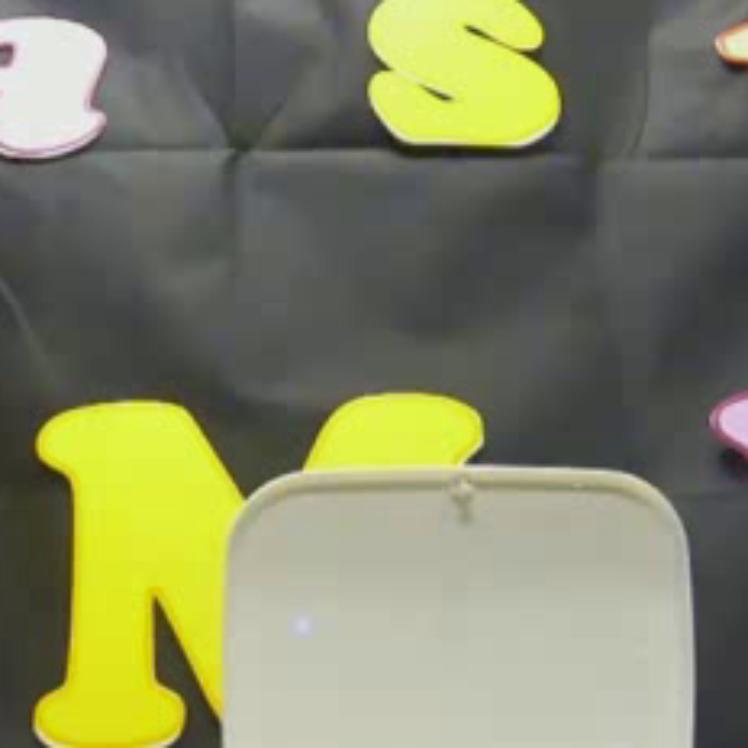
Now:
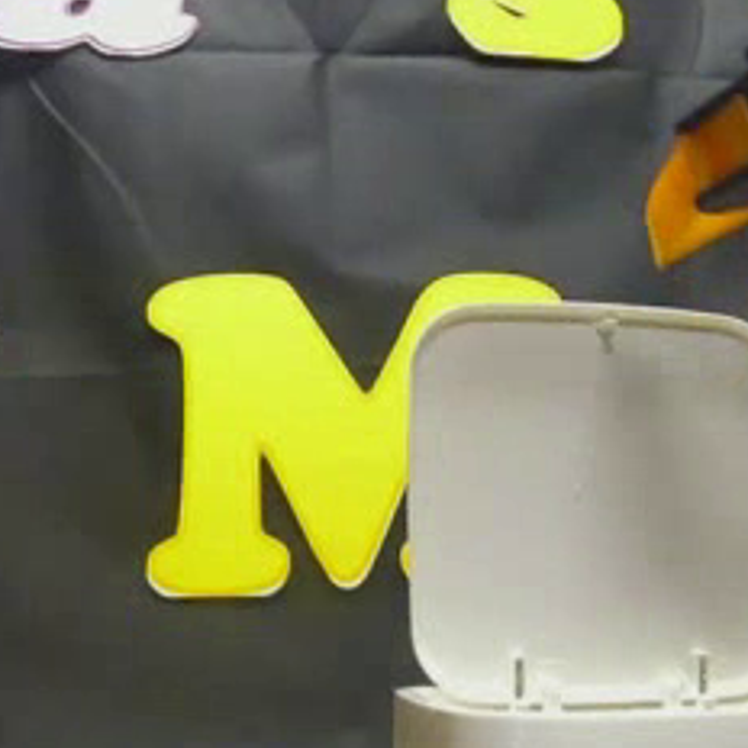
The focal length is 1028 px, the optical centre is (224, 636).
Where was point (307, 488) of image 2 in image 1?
[203, 627]
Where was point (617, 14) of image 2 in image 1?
[553, 92]
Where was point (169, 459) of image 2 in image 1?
[59, 603]
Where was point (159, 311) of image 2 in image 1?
[50, 442]
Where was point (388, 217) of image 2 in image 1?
[298, 331]
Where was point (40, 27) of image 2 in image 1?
out of view
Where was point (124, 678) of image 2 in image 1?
out of view
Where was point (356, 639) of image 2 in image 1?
out of view
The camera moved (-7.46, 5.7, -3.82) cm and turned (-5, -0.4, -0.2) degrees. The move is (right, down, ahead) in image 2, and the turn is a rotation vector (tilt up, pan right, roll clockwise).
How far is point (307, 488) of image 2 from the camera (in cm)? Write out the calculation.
In image 1: (203, 627)
Lens distortion: too large to triangulate
Depth by eye ≈ 78.8 cm
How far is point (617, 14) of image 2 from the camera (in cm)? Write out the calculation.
In image 1: (553, 92)
Lens distortion: too large to triangulate
Depth by eye ≈ 82.7 cm
